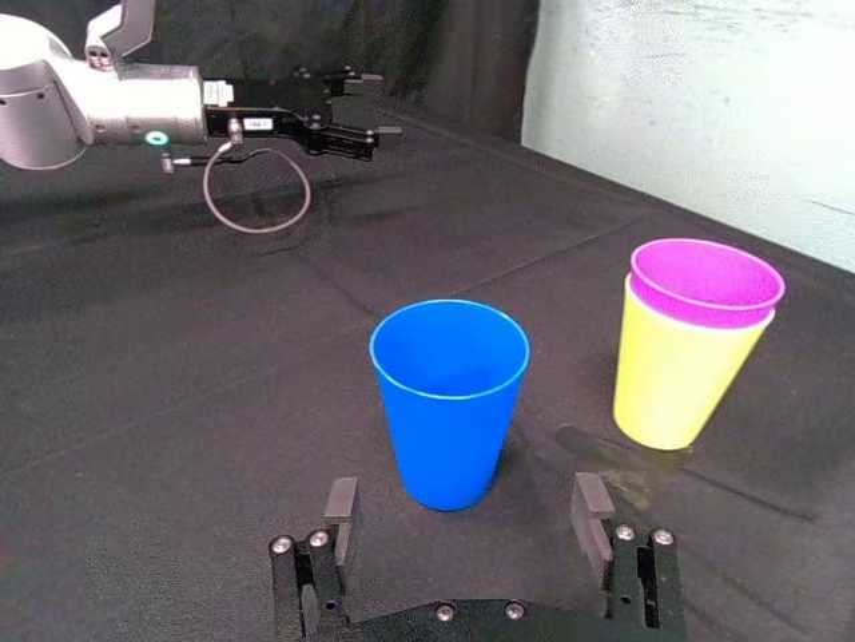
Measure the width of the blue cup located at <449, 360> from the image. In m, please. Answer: approximately 0.056 metres
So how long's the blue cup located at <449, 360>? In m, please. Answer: approximately 0.091 metres
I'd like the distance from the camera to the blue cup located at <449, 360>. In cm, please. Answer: approximately 25.4 centimetres
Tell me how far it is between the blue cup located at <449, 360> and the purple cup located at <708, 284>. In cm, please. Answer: approximately 13.6 centimetres
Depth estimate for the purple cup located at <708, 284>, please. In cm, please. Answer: approximately 26.2 centimetres
